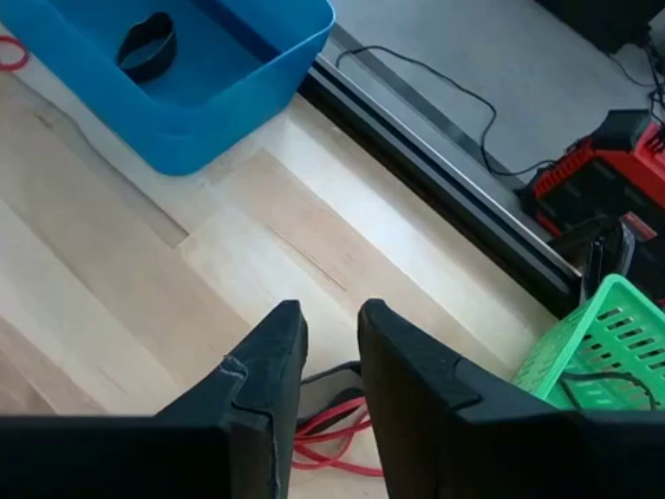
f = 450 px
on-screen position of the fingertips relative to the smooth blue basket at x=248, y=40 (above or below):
Below.
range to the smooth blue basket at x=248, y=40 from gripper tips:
25 centimetres.
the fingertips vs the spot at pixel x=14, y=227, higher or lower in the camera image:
Lower.
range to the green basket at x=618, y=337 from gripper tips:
21 centimetres.
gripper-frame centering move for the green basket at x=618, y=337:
16 centimetres right, 8 centimetres down.
